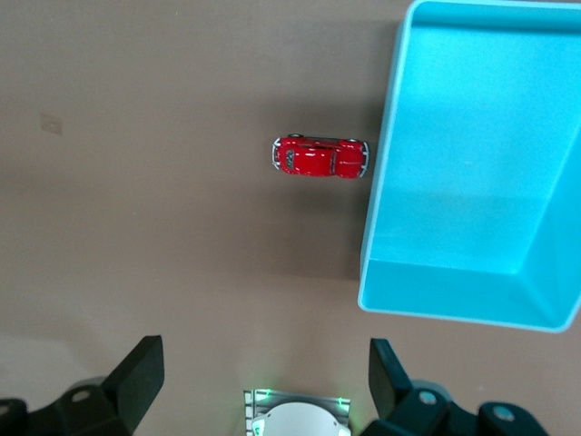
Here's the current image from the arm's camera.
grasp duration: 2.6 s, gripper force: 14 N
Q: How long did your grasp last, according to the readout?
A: 2.6 s
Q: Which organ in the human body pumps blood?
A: The heart
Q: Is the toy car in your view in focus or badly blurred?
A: Reasonably in focus
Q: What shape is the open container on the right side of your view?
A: Rectangular with rounded corners
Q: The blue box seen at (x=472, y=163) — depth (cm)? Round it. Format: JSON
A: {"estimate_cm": 43}
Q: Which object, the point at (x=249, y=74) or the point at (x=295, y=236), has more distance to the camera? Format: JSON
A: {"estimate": "point at (x=295, y=236)"}
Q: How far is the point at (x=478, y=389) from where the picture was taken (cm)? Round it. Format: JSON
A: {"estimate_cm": 59}
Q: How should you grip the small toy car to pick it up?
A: Gently, across its narrow sides
